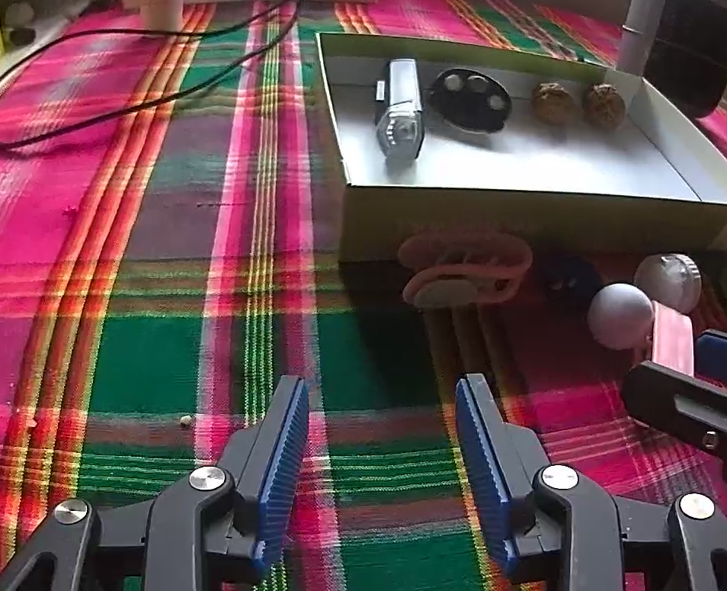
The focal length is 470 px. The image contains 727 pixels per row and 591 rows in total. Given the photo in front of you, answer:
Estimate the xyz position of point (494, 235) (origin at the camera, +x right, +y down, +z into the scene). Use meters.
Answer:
(0.048, -0.022, 0.168)

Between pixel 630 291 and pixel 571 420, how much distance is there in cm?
5.1

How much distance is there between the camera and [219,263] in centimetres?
16.9

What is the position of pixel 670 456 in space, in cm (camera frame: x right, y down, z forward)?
(10.8, 5.9, 13.5)

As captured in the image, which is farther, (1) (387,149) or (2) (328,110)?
(1) (387,149)

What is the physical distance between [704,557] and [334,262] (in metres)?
0.149

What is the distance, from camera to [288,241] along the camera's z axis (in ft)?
0.585

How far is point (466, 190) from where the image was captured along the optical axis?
153 mm

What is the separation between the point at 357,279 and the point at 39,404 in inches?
4.75

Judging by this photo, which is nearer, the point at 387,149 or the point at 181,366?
the point at 181,366

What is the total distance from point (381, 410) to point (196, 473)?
7.0 centimetres

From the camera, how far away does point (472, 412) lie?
101 millimetres

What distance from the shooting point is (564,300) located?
169mm

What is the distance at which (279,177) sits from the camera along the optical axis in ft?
0.660

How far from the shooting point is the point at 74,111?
0.732 ft

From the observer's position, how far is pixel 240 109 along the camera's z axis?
0.237 metres

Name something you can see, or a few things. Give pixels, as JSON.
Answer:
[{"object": "pink band", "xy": [462, 273]}]

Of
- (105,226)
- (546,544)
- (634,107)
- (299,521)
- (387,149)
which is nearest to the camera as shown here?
(546,544)
